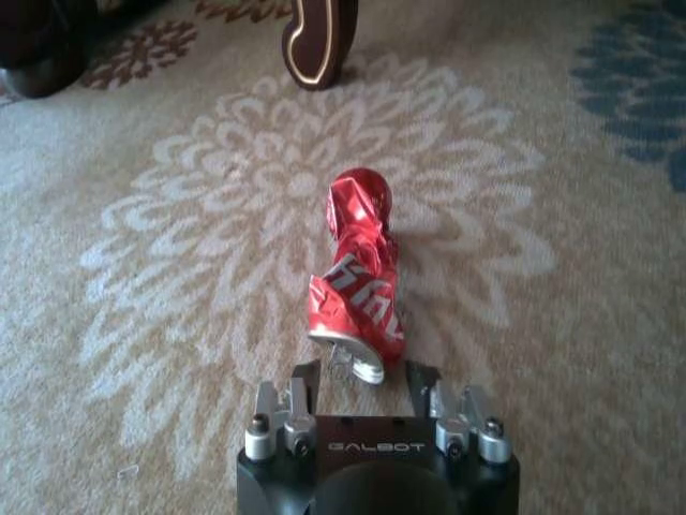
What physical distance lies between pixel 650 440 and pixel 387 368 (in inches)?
5.67

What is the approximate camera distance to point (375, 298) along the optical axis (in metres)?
0.219

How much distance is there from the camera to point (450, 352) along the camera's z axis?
23.0 centimetres

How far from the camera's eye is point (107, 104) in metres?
0.524

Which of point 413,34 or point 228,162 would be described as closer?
point 228,162

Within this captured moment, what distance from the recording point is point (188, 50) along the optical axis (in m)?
0.593

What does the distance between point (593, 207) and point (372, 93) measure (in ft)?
0.820

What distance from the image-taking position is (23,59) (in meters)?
0.551

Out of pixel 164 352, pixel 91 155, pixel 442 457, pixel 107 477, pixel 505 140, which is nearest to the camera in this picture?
pixel 442 457

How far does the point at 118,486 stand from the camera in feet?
0.712

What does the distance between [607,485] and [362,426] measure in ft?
0.461

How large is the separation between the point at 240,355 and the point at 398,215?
156 mm

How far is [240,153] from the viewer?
39.7 centimetres

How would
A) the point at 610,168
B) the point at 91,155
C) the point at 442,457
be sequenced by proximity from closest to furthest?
the point at 442,457 < the point at 610,168 < the point at 91,155

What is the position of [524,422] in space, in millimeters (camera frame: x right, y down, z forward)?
(102, 69, 200)

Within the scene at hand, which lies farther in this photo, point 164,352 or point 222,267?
point 222,267

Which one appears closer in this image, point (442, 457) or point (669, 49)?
point (442, 457)

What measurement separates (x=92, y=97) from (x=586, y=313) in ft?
2.238

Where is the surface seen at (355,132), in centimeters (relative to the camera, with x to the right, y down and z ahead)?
(0.9, -10.7, 38.3)

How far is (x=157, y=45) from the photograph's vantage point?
62.8 cm

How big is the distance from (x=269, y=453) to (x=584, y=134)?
1.142ft

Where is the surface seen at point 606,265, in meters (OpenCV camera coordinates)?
(0.184, 0.002, 0.246)

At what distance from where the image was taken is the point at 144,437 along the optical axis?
23.2 centimetres
